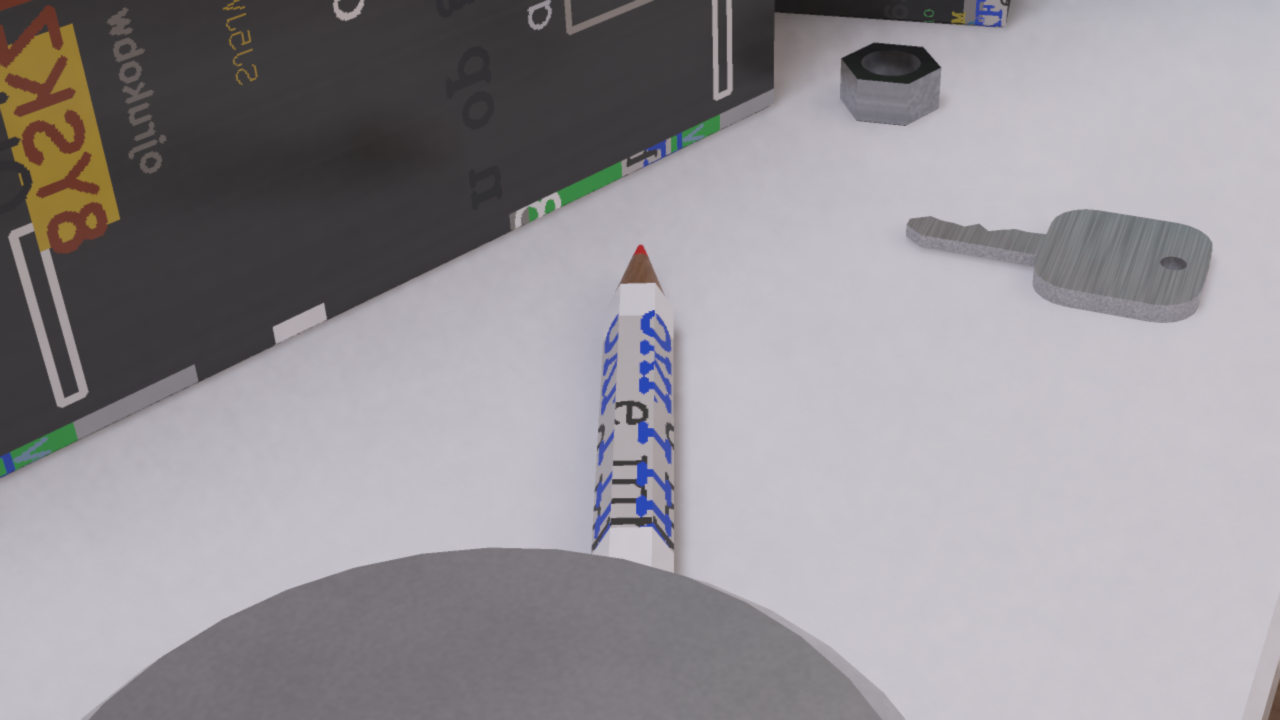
[request] Which is at less depth: the nut @ column 890, row 83 or the key @ column 1093, row 260?
[reply] key
[request] What's the distance to pixel column 700, row 618 from the camera position (inches)? Number only.
[reply] 6.3
[request] Judging from the image, how far is the nut @ column 890, row 83 from the key @ column 1093, row 260 (inches)? Number only.
[reply] 2.3
[request] Which one is closer to the lens, pixel column 207, row 271 or pixel column 776, row 8, in this image?
[reply] pixel column 207, row 271
[request] How far apart, point to point, are pixel column 700, row 618 and pixel column 27, row 66 (inches)? Number only.
[reply] 4.6
[request] Guess how far pixel column 358, row 129 is from the lens. I need it in inches. Number only.
[reply] 10.1
